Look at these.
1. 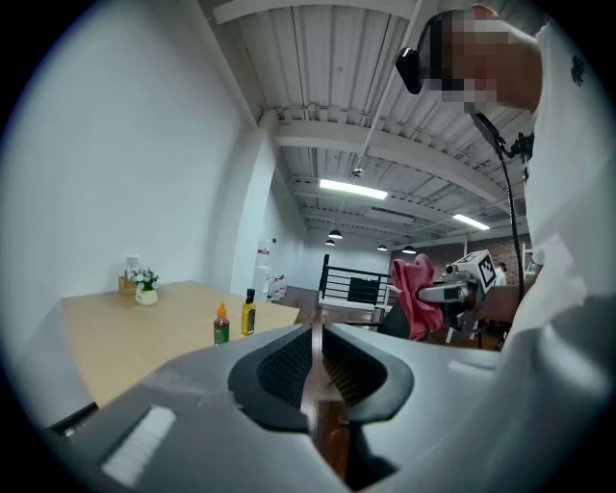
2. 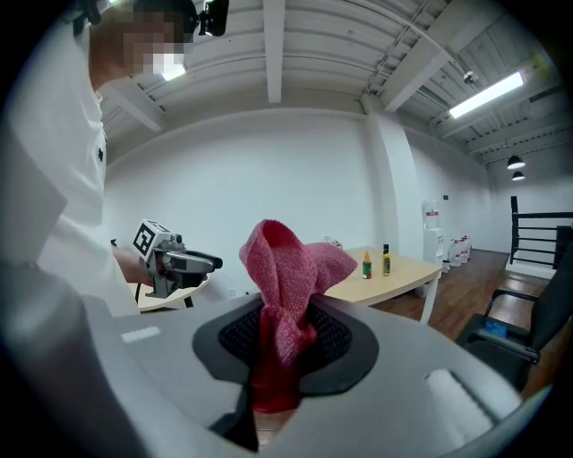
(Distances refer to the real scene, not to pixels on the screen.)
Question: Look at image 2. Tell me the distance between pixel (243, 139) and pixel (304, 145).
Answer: about 76 cm

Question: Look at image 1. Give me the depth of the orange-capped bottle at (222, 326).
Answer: about 41 cm

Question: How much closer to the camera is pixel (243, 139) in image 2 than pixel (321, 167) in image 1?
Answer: 126 cm

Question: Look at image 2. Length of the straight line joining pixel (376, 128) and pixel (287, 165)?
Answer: about 133 cm

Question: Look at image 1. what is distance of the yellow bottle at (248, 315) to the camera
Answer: about 54 cm

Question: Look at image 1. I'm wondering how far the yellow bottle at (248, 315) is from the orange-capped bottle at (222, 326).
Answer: about 14 cm

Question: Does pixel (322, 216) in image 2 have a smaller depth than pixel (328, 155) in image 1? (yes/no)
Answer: yes

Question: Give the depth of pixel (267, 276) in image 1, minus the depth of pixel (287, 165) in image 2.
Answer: 73 cm

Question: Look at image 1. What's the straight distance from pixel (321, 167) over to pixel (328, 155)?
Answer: about 40 cm

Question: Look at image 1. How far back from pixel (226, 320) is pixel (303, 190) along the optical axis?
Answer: about 302 cm

